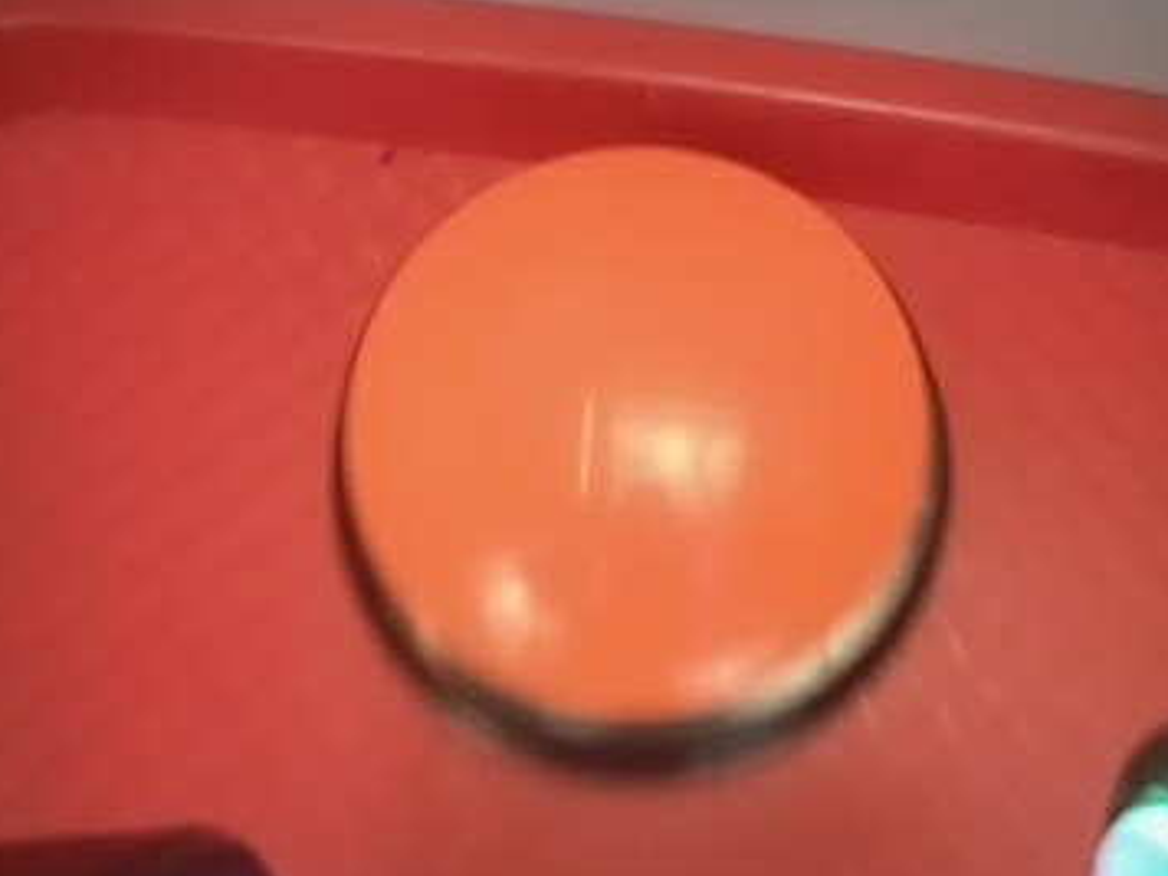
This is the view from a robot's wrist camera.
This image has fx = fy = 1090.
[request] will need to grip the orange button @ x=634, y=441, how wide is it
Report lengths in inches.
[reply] approximately 2.8in
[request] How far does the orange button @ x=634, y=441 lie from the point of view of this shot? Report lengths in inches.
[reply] approximately 5.0in
